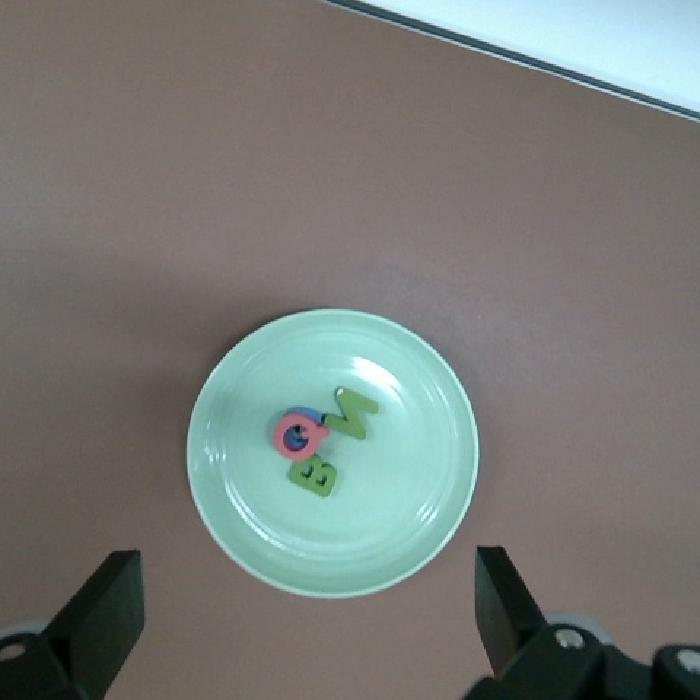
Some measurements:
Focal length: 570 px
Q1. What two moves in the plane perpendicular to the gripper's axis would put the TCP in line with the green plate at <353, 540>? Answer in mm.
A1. Go 18 mm to the right and 101 mm down.

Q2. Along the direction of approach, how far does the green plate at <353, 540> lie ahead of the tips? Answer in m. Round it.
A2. Something like 0.23 m.

